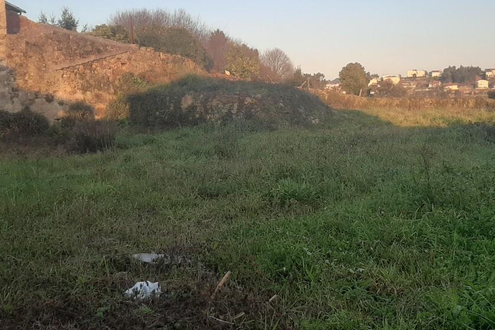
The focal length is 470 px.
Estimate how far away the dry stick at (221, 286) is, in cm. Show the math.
Opposite edges: (229, 271), (212, 297)
True span: about 22.1 cm
Span in the image = sqrt((229 - 212)^2 + (297 - 271)^2) = 31 px
Distance from the camera = focal length * true span / span in the image = 470 * 22.1 / 31 = 335.1 cm
